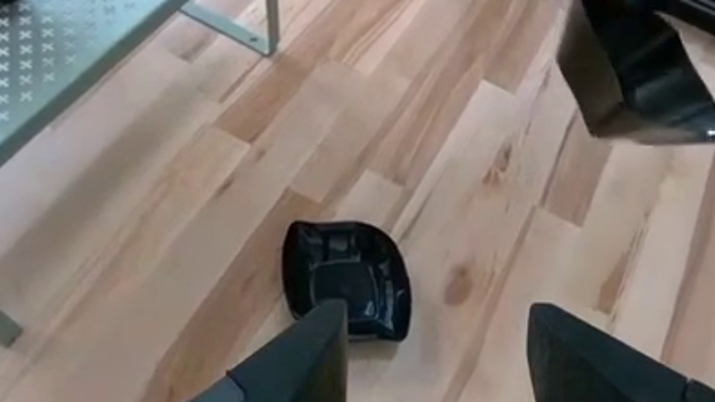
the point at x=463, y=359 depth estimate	0.408 m
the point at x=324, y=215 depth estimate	0.458 m
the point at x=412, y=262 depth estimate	0.443 m
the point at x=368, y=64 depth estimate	0.542 m
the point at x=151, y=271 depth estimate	0.423 m
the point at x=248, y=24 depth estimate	0.552 m
